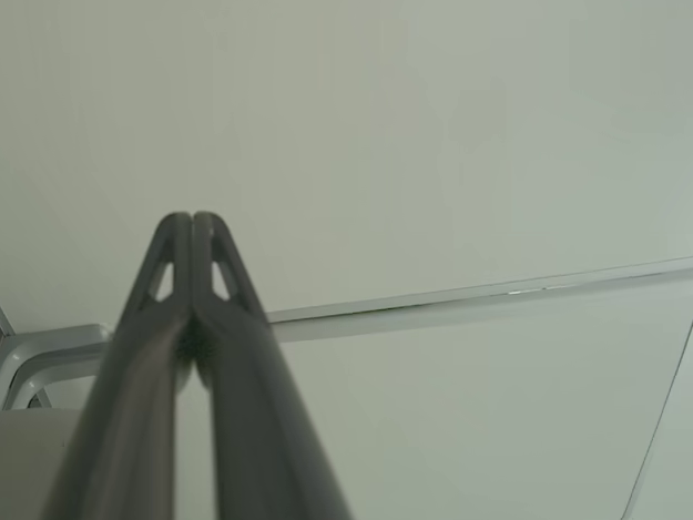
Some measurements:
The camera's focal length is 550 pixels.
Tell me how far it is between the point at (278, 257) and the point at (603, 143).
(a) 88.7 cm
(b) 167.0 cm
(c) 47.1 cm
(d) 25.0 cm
(c) 47.1 cm
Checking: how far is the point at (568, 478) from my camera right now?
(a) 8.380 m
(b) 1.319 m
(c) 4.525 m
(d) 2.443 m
(b) 1.319 m
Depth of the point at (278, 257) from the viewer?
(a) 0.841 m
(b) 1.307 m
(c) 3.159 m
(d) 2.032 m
(a) 0.841 m
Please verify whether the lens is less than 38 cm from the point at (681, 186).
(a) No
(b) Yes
(a) No
